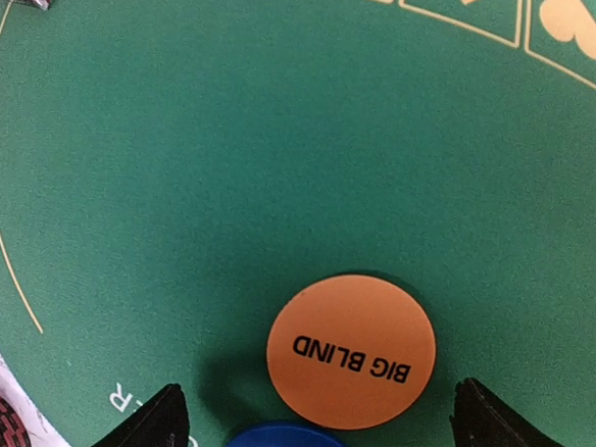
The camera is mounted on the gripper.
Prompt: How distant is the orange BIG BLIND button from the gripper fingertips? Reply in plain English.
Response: The gap between the jaw tips and the orange BIG BLIND button is about 0.022 m.

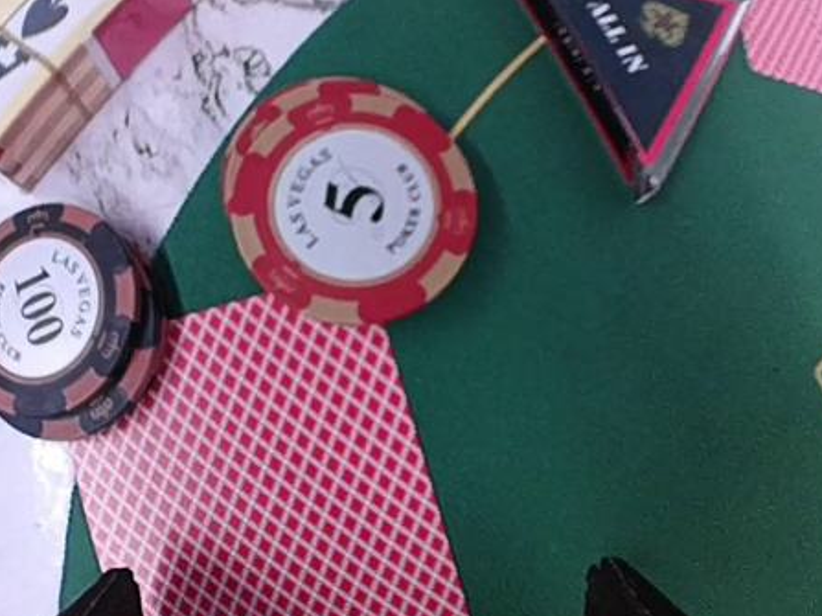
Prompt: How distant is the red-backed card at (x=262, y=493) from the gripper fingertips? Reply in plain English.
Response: The gap between the jaw tips and the red-backed card at (x=262, y=493) is about 0.028 m.

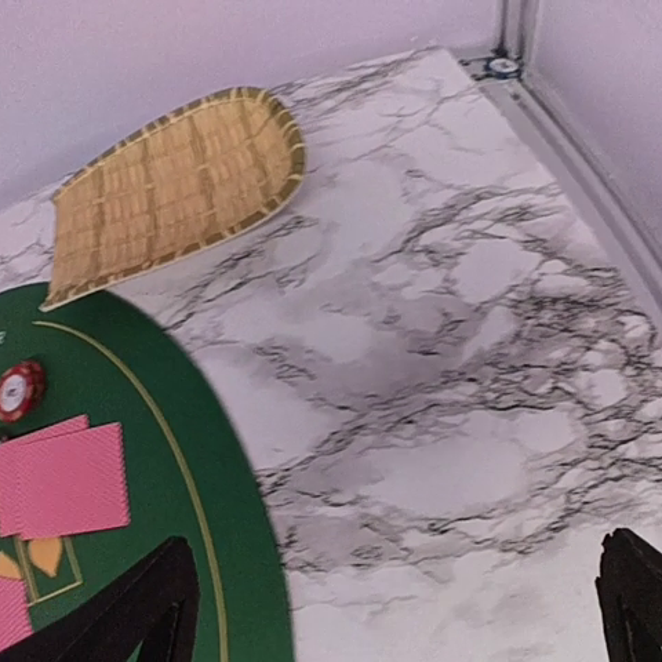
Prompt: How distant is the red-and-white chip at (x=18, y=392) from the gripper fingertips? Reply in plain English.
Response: The gap between the jaw tips and the red-and-white chip at (x=18, y=392) is about 0.297 m.

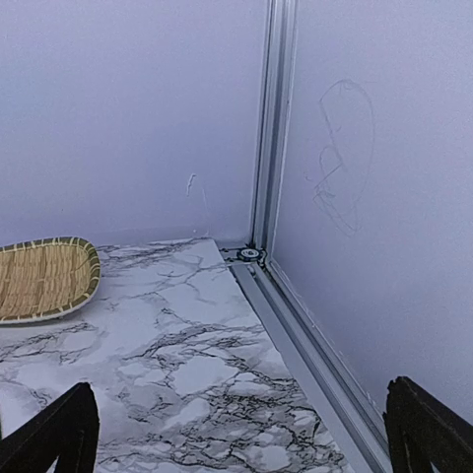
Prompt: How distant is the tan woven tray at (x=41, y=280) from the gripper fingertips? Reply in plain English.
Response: The gap between the jaw tips and the tan woven tray is about 0.356 m.

